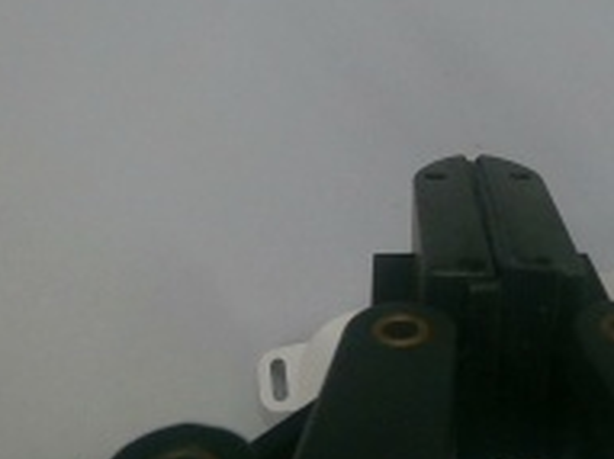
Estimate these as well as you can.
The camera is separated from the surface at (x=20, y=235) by 20.8 cm.
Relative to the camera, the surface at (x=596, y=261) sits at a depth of 18.7 cm.
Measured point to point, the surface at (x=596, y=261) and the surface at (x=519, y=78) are 6.1 cm apart.
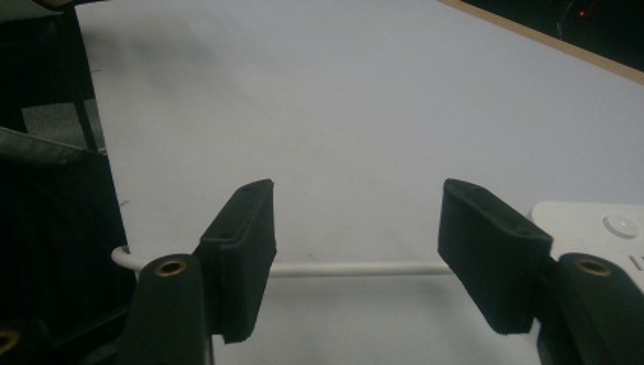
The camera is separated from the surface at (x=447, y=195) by 9.5 cm.
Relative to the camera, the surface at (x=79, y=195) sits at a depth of 28.3 cm.
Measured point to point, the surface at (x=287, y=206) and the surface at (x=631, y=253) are 17.5 cm apart.
